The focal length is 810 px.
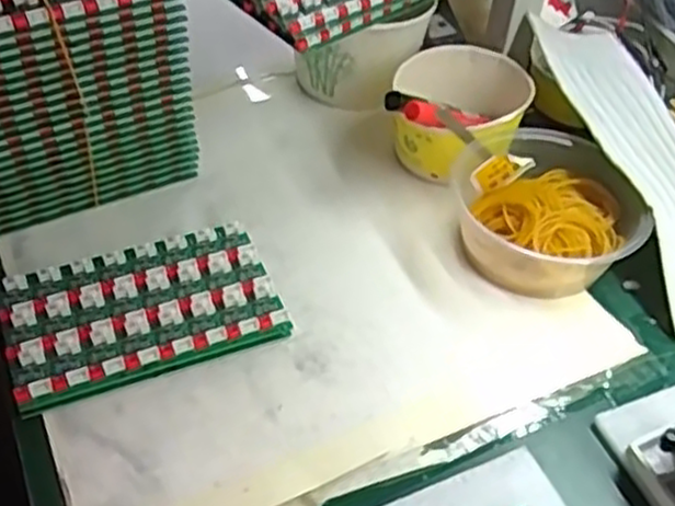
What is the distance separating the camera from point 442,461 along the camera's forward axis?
1.597ft

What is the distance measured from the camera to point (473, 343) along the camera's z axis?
549mm

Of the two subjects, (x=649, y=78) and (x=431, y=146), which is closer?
(x=431, y=146)

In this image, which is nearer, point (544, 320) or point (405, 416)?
point (405, 416)

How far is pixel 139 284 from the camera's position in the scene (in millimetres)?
552

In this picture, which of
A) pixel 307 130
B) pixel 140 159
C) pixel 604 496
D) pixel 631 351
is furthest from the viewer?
pixel 307 130

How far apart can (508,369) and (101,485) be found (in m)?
0.264

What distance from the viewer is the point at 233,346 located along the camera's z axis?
52.8cm

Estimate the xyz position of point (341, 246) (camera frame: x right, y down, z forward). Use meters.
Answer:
(0.003, -0.005, 0.612)

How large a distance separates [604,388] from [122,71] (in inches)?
15.42

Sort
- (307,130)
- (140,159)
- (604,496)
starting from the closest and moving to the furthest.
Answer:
(604,496), (140,159), (307,130)

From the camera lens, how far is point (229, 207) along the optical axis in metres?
0.630

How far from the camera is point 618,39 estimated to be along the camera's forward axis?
0.724m

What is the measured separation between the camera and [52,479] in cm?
47.7

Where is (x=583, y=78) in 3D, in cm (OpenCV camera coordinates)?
(19.9, -14.2, 65.2)

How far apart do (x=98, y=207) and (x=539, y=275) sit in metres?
0.335

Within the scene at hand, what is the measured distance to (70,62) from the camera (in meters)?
0.538

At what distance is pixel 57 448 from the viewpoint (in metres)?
0.477

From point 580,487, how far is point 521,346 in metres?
0.103

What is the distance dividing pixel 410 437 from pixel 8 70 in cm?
34.5

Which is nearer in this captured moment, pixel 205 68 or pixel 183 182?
pixel 183 182

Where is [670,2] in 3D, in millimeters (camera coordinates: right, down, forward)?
(297, -223, 718)

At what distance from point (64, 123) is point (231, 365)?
211 mm
